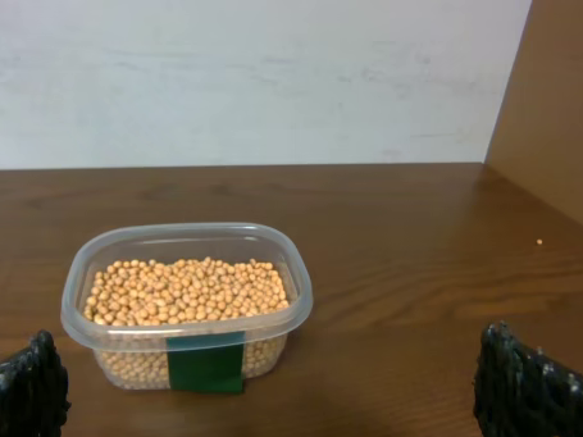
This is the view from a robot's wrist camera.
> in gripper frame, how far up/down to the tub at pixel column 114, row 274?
down: 3.2 in
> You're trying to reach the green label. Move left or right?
left
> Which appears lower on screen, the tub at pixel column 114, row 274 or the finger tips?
the finger tips
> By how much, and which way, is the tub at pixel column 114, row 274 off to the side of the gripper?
left: 4.2 in
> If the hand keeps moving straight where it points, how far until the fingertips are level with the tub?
around 7.1 in
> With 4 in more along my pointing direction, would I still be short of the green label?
yes
